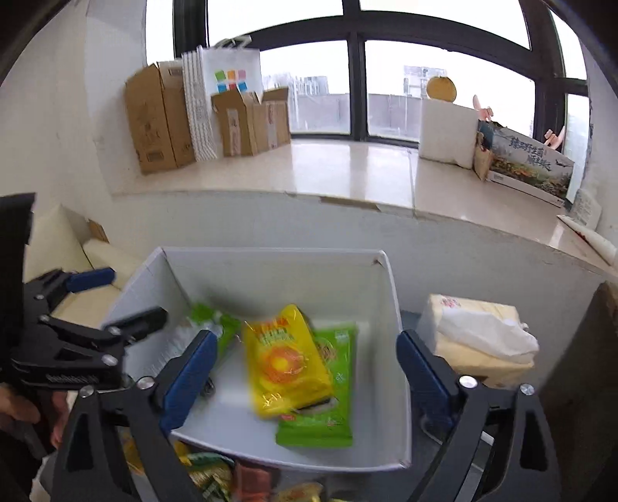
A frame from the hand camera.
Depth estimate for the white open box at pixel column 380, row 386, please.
20.2cm
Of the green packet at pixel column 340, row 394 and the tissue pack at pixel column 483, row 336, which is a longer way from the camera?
the green packet
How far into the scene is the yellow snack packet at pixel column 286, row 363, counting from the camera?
24.2cm
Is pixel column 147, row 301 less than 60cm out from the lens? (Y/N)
Y
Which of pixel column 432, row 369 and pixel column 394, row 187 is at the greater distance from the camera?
pixel column 394, row 187
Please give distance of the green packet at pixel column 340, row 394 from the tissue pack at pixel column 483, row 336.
15.1cm
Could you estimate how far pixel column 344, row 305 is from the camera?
29.1cm
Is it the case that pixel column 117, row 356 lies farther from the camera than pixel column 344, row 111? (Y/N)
N
